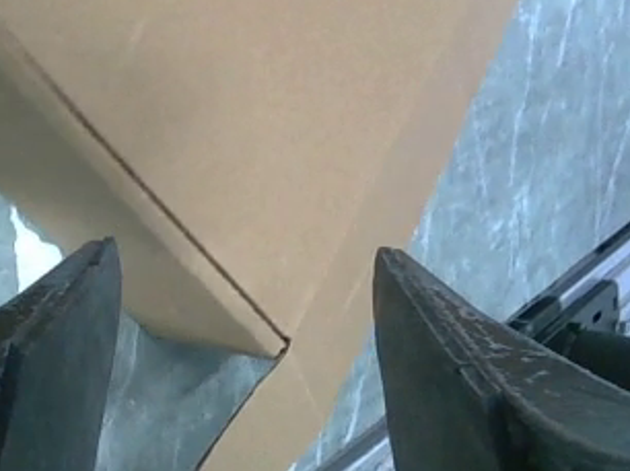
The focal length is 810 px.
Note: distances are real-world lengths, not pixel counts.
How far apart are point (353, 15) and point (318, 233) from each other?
7.0 centimetres

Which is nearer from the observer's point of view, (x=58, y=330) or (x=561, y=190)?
(x=58, y=330)

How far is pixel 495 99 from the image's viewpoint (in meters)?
0.470

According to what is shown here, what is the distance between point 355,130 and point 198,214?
2.79 inches

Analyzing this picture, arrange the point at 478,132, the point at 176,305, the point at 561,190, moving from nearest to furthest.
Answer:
the point at 176,305
the point at 478,132
the point at 561,190

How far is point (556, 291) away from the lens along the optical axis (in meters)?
0.552

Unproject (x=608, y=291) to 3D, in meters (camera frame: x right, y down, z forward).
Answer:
(0.209, 0.039, 0.599)

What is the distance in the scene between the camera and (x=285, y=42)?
0.230m

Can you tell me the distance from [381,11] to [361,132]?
4.2 centimetres

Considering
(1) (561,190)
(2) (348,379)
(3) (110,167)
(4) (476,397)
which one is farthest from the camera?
(1) (561,190)

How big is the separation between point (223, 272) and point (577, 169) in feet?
1.350

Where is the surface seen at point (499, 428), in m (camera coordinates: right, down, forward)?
(0.017, 0.018, 0.078)

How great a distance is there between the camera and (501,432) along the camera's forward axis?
7.8 cm

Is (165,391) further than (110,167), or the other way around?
(165,391)

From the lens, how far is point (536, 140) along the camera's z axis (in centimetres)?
51.5

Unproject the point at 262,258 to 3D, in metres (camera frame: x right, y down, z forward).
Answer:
(-0.015, 0.006, 0.228)

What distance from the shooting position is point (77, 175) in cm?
19.4

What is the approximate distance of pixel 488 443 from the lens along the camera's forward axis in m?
0.079

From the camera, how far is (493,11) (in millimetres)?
334

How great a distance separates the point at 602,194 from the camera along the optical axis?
60.8 centimetres

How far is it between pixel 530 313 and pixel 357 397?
18.3 cm

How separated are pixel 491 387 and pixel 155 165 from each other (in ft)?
0.429

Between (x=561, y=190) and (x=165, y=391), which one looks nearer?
(x=165, y=391)
